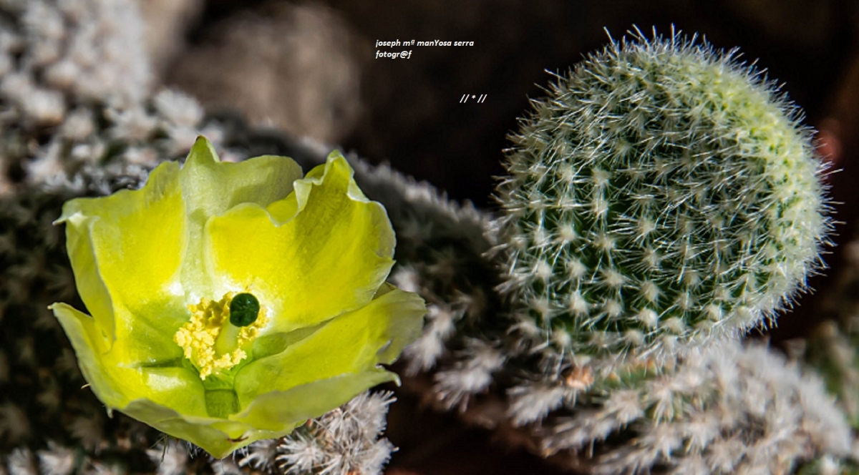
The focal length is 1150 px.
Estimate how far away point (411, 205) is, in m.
0.161
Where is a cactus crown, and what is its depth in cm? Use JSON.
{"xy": [658, 200], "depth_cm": 12.9}
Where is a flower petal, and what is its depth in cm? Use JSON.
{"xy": [306, 248], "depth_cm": 12.9}
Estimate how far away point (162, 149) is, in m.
0.153
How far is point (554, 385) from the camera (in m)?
0.149
